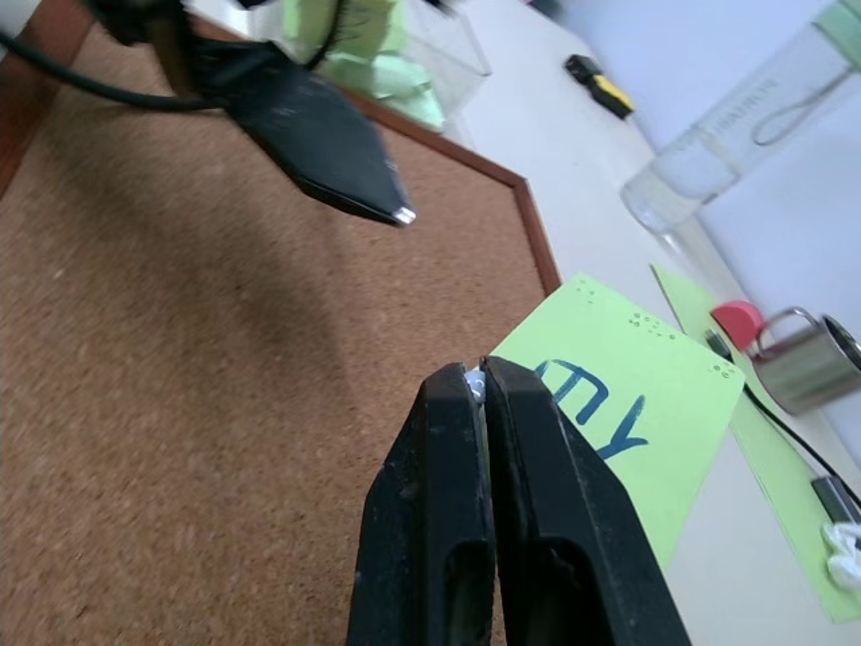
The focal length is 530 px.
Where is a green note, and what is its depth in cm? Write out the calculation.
Position in the image: (650, 396)
Edges: (559, 289), (704, 474)
Span in the image = √((704 - 559)² + (474 - 289)²) = 235 px
Real span ≈ 5.8 cm
Depth = focal length · real span / span in the image = 530 · 5.8 / 235 = 13.1 cm
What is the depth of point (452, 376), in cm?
9.0
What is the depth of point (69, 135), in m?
0.192
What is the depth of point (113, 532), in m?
0.133
